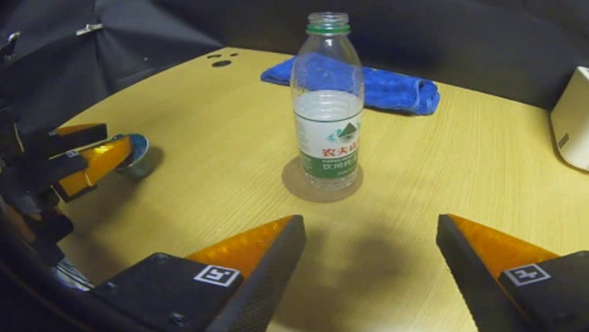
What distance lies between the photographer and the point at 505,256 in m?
0.08

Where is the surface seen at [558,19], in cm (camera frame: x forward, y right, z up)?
(22.8, 42.4, 28.3)

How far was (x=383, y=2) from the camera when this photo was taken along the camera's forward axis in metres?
0.40

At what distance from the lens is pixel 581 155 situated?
0.23 metres

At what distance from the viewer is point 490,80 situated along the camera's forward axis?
413 mm

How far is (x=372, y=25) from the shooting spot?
456 mm

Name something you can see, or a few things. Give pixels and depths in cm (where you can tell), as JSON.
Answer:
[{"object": "teacup", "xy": [136, 153]}, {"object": "uncapped water bottle", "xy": [328, 112]}, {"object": "round coaster", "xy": [294, 180]}, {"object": "folded blue towel", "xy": [386, 87], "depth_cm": 41.8}]

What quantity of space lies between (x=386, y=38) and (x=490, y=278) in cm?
52.8

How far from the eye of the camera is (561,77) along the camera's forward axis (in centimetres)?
30.7

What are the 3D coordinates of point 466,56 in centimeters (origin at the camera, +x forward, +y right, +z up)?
(40.4, 31.7, 24.0)

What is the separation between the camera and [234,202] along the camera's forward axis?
0.28 metres

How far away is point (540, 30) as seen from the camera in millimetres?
269

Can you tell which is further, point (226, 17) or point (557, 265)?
point (226, 17)

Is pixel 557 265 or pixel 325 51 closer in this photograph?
pixel 557 265

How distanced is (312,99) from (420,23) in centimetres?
37.8

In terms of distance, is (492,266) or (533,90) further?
(533,90)

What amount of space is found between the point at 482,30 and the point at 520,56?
0.10 metres

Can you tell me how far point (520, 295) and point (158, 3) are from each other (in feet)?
3.17
